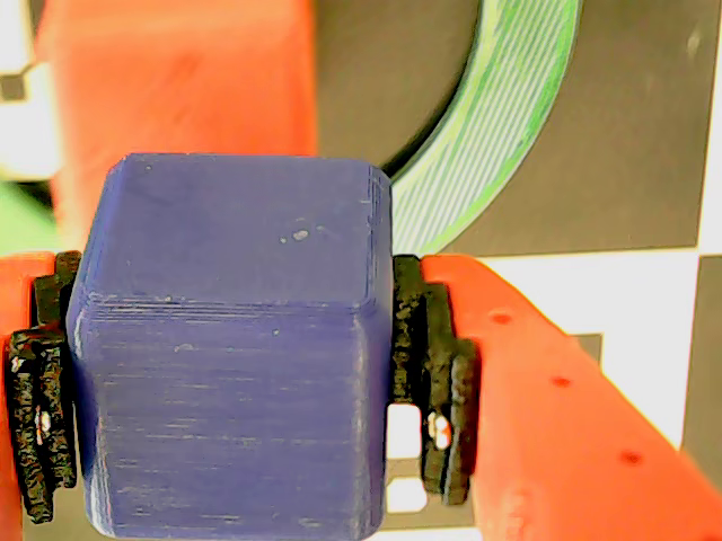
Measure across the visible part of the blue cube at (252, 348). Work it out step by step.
True size ≈ 4.6 cm
Edges: (70, 343), (390, 352)
Size in the image = sqrt((390 - 70)^2 + (352 - 343)^2) = 320 px
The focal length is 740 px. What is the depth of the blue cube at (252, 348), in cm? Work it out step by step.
Distance = focal length * true size / size in the image = 740 * 4.6 / 320 = 10.6 cm
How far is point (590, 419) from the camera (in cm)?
9.0
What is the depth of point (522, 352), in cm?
10.5
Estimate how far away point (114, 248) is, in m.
0.108
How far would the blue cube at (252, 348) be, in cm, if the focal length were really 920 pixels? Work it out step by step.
Distance = focal length * true size / size in the image = 920 * 4.6 / 320 = 13.2 cm
